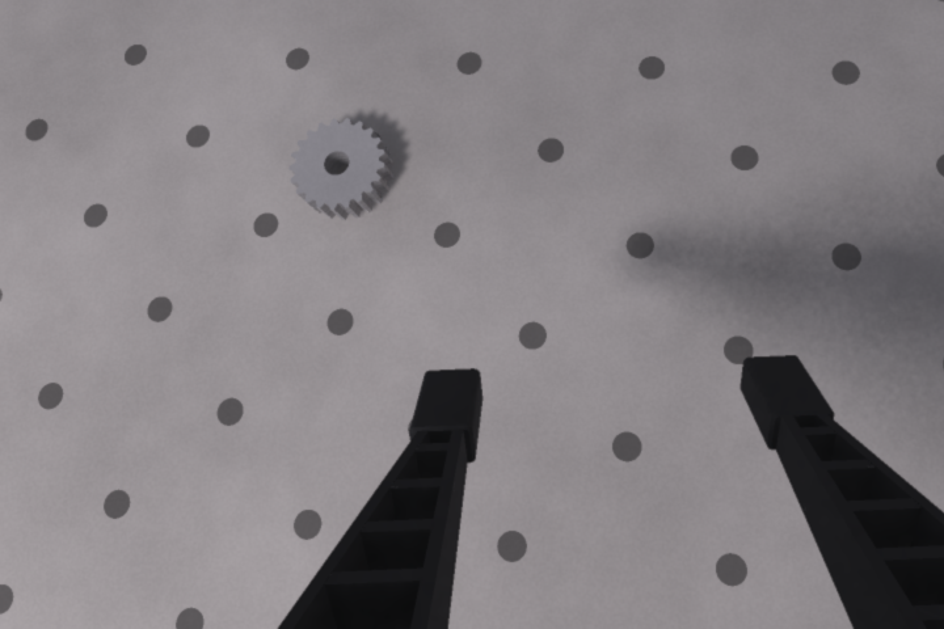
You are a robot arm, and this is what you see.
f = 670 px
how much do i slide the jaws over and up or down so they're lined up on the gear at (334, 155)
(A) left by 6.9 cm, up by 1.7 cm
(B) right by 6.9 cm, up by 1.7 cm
A
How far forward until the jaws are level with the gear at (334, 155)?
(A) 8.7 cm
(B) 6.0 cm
A
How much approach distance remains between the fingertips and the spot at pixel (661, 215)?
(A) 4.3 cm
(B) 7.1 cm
B
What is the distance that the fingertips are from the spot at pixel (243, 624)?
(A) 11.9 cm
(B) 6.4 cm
A
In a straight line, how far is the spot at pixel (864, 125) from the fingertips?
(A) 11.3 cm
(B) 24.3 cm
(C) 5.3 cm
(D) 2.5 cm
A
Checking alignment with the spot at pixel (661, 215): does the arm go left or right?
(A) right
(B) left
A
